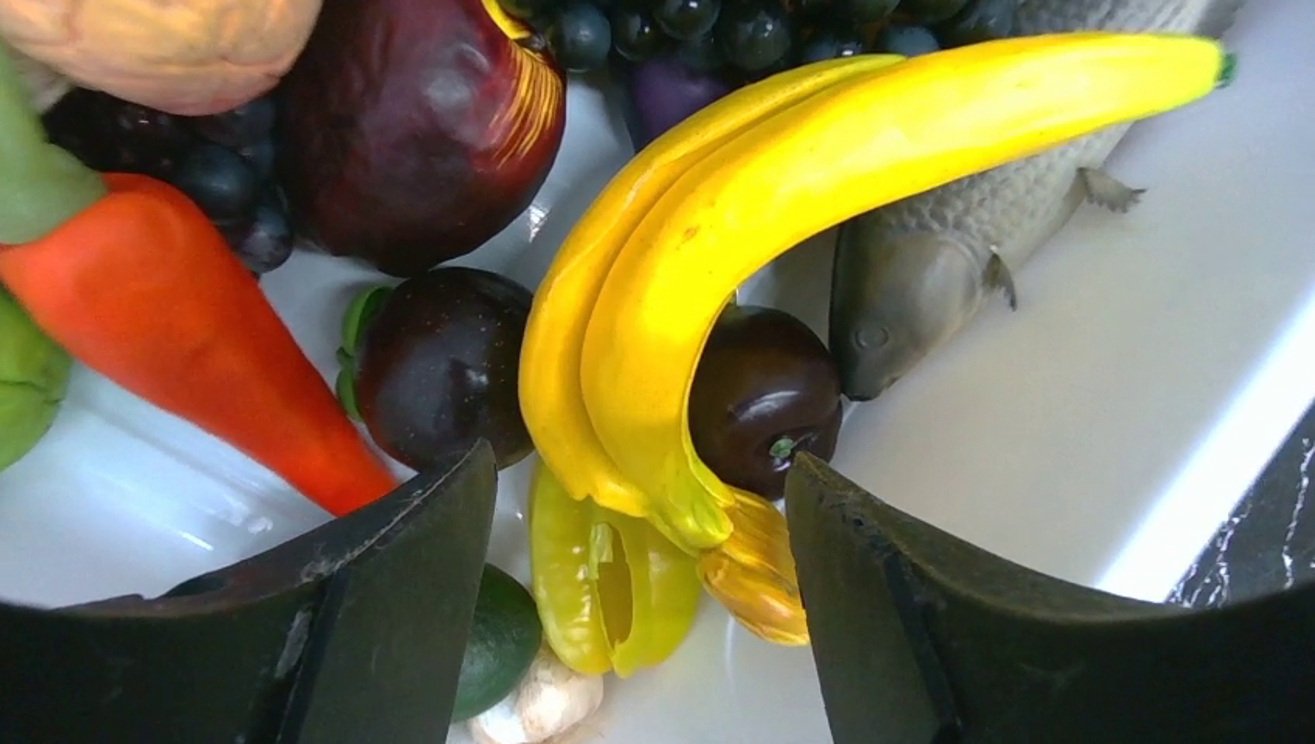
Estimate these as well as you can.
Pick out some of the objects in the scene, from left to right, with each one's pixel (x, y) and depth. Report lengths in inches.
- red carrot: [137, 284], 5.6 in
- dark red apple: [414, 132], 6.4 in
- green vegetable: [506, 633], 8.2 in
- yellow banana: [554, 413], 6.6 in
- yellow-green bell pepper: [611, 592], 8.4 in
- dark red apple: [766, 389], 7.9 in
- yellow banana: [861, 143], 5.1 in
- gray fish: [909, 273], 7.8 in

